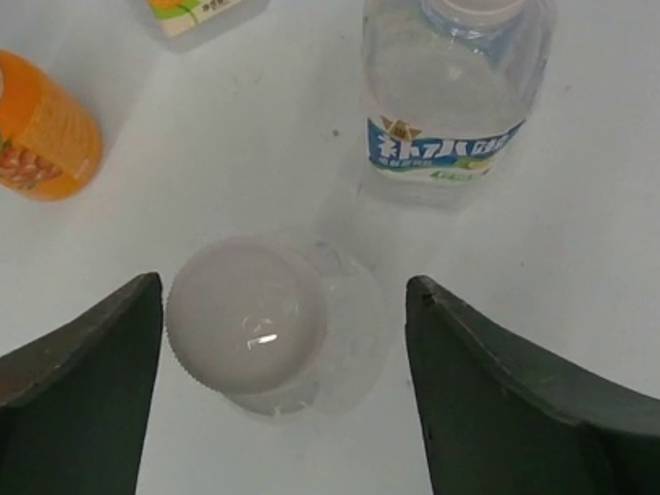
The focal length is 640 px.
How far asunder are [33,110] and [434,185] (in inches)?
7.70

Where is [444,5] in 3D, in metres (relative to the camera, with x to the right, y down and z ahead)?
(0.032, -0.069, 0.180)

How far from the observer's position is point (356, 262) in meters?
0.351

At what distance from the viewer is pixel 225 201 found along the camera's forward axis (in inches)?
14.26

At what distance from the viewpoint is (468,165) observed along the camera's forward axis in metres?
0.258

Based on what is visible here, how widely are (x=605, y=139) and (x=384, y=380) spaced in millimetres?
180

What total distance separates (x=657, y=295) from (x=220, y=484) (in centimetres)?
24.8

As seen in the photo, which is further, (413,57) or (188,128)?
(188,128)

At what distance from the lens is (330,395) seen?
1.114ft

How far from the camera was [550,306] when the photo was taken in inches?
13.40

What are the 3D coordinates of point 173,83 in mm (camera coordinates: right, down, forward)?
(-96, -101, 378)

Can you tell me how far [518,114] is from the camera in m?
0.218

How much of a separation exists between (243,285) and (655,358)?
0.277m

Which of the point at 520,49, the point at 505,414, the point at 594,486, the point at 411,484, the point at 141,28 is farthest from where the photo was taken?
the point at 141,28

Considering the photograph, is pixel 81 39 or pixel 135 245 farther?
pixel 81 39

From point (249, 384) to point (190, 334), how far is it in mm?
16

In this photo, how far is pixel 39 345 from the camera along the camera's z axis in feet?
0.326

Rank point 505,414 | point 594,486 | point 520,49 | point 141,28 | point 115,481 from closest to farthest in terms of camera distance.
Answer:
point 594,486 → point 505,414 → point 115,481 → point 520,49 → point 141,28

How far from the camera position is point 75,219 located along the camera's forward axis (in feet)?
1.201

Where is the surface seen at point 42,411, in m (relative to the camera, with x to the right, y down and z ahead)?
(-0.037, 0.021, 0.079)

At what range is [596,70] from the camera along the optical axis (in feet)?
1.191

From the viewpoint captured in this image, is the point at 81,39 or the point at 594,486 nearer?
the point at 594,486

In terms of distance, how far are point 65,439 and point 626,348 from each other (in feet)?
1.023
